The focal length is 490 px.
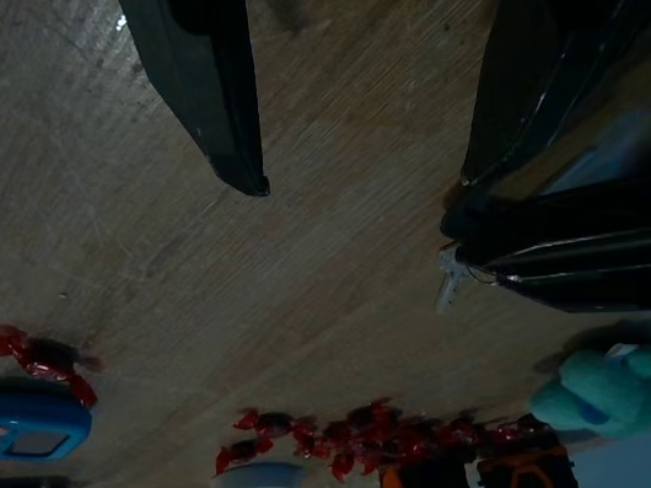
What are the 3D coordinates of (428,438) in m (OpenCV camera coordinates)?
(0.082, 0.154, 0.384)

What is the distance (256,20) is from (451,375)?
26.0 cm

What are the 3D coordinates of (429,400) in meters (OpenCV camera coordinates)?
(0.074, 0.111, 0.345)

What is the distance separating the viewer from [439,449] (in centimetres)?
41.0

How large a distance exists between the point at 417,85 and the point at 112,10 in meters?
0.079

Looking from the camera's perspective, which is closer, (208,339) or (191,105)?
(191,105)

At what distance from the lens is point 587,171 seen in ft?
0.563

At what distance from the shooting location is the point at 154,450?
35.0 centimetres

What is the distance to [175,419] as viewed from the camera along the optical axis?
310 mm

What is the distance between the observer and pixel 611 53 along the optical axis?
68 millimetres

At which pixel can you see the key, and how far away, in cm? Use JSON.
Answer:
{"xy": [451, 275], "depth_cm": 21.9}

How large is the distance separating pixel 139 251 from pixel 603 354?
0.872 ft

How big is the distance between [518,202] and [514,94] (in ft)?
0.346

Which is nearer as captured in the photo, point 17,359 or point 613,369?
point 17,359

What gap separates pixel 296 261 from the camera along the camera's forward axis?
195mm

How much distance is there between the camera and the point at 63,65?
0.120 m

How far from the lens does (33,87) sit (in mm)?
123

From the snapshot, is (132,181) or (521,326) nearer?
(132,181)
